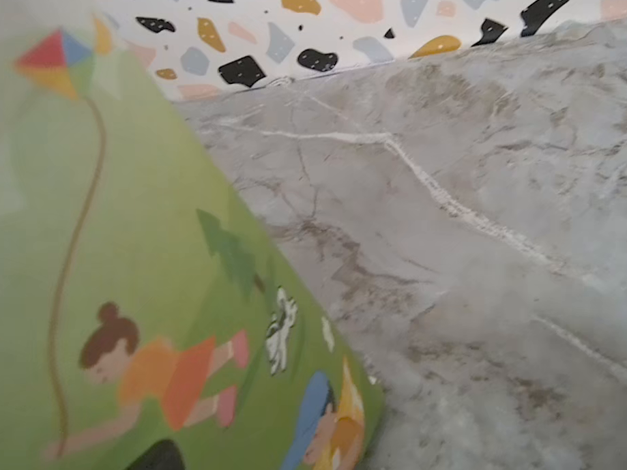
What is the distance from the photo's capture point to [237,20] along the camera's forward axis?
0.522 metres

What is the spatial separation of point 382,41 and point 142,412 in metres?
0.447

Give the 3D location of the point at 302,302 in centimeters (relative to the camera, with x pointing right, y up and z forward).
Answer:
(-0.2, -2.3, 17.5)

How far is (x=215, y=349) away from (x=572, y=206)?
0.762 feet

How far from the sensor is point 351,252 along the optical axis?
320mm

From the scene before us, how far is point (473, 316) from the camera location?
0.250 meters

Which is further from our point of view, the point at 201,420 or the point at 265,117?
the point at 265,117

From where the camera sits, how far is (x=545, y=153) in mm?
298

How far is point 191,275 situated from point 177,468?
42 mm

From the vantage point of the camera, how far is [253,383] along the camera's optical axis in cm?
14.7

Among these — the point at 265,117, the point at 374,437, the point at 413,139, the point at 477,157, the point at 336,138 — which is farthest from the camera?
the point at 265,117

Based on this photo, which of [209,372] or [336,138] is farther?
[336,138]

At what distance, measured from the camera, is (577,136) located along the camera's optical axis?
295 millimetres

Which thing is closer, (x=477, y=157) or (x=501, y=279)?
(x=501, y=279)

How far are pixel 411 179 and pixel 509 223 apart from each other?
0.088 meters

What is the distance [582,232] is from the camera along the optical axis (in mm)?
249

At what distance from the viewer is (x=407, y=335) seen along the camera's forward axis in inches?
10.33

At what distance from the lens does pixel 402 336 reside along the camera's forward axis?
26.3cm

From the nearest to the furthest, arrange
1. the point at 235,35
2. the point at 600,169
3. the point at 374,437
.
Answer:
the point at 374,437 < the point at 600,169 < the point at 235,35

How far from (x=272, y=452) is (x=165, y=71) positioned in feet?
1.766

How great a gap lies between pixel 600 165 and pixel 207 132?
38.6 cm

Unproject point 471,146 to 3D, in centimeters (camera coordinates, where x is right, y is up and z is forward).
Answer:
(12.3, 6.4, 33.4)

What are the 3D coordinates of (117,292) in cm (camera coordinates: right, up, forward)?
(-4.1, -1.1, 11.2)
